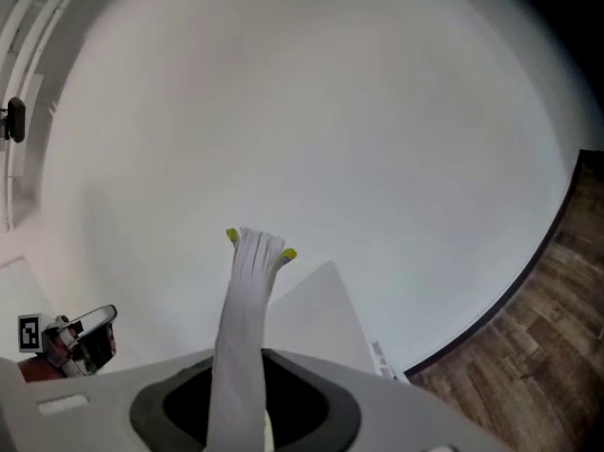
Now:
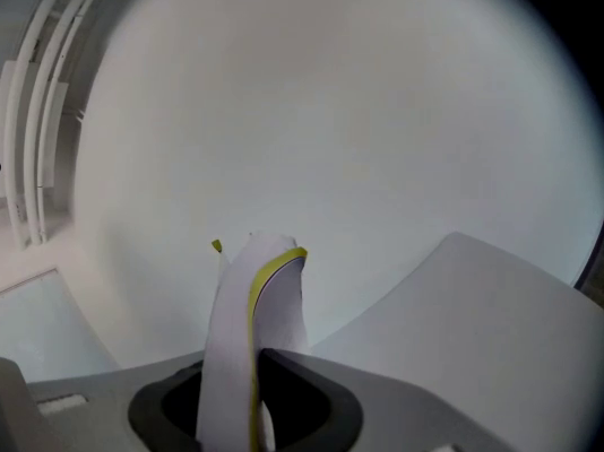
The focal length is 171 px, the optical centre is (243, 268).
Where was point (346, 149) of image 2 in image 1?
[344, 160]
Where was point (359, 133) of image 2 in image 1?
[358, 147]
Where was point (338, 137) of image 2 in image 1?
[339, 146]
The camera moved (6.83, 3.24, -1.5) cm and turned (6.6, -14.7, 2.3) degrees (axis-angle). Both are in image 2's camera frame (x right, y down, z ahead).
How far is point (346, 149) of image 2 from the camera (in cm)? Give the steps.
Match in image 1: (344, 160)
Lens distortion: too large to triangulate
Depth by eye ≈ 27.4 cm
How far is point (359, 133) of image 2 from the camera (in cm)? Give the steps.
Match in image 1: (358, 147)
Lens distortion: too large to triangulate
Depth by eye ≈ 25.5 cm
